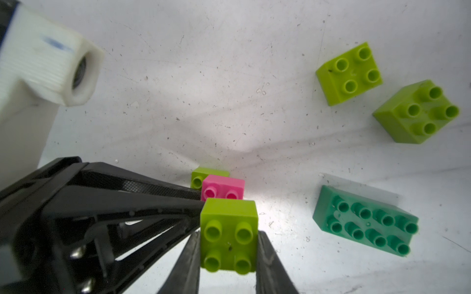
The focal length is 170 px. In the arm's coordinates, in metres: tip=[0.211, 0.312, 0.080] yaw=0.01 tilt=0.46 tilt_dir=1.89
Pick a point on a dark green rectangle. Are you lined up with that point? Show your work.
Dark green rectangle: at (364, 221)
Going straight down, the gripper lands at: (231, 240)
Gap right in the image ≈ 0.097 m
Gap up in the image ≈ -0.003 m
Image right, in the arm's axes = (cos(yaw), sin(yaw)) = (cos(0.01), sin(0.01)) = (1.000, 0.010)
Image up, in the arm's axes = (-sin(yaw), cos(yaw)) = (-0.010, 1.000)
Move = gap right × image right + gap up × image up = 0.097 × (1.000, 0.010) + (-0.003) × (-0.010, 1.000) = (0.097, -0.002) m
Goal = tip + move = (0.211, 0.312) + (0.097, -0.002) = (0.308, 0.310) m
Distance to move = √(0.097² + (-0.002)²) = 0.097 m
Lined up (within 0.02 m)? 0.097 ≥ 0.02, so no
